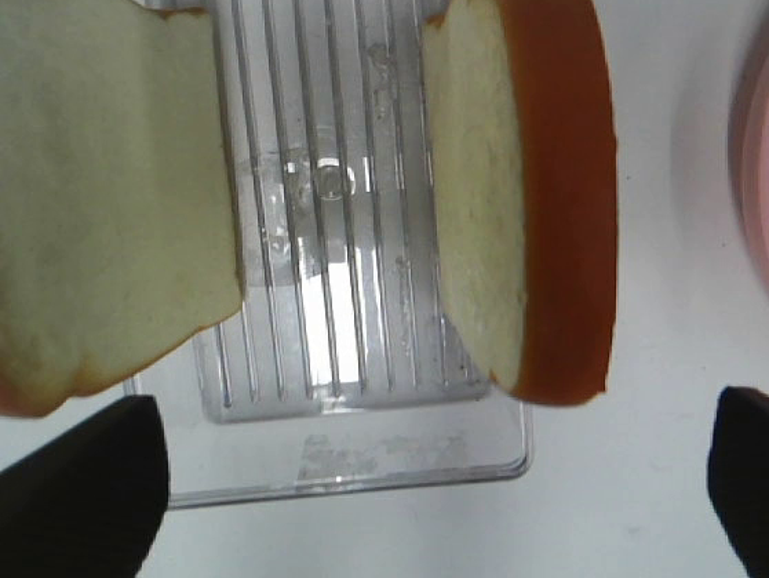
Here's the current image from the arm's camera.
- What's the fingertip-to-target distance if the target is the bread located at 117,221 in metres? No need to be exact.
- 0.11m.
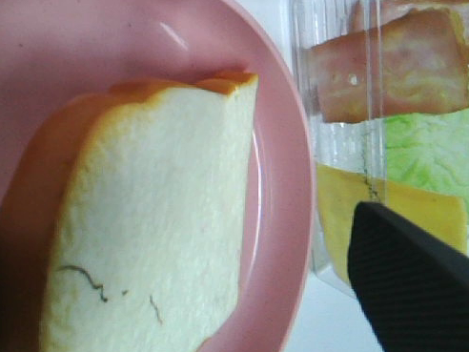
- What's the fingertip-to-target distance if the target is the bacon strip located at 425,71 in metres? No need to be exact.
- 0.15m.
